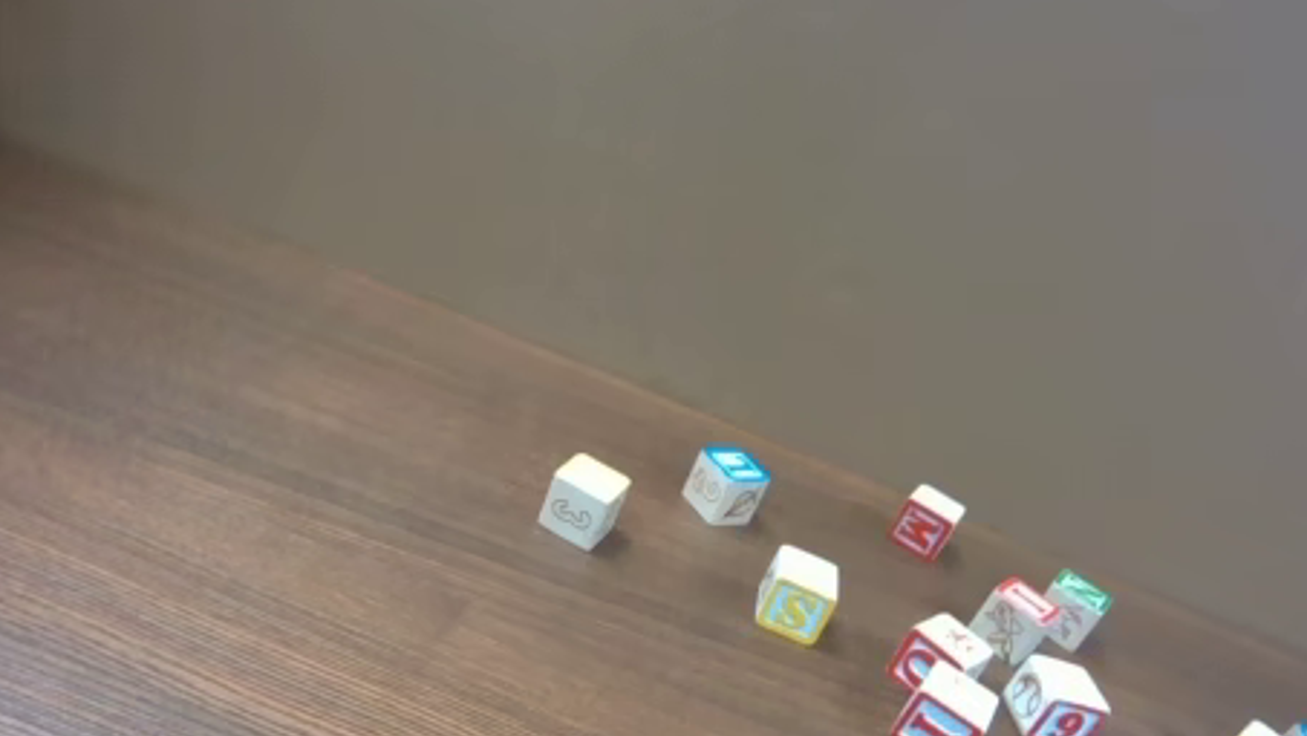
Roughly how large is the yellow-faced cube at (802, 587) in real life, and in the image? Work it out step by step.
Physical size ~ 3.9 cm
Opposite edges: (779, 634), (816, 559)
Size in pixels = sqrt((816 - 779)**2 + (634 - 559)**2) = 84 px
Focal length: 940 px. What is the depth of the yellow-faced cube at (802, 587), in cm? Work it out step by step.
Depth = focal length * physical size / size in pixels = 940 * 3.9 / 84 = 43.6 cm
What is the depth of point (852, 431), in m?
0.617
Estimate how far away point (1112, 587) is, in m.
0.613
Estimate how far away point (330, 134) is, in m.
0.591
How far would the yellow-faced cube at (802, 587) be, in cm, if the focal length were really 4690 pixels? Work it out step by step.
Depth = focal length * physical size / size in pixels = 4690 * 3.9 / 84 = 217.8 cm
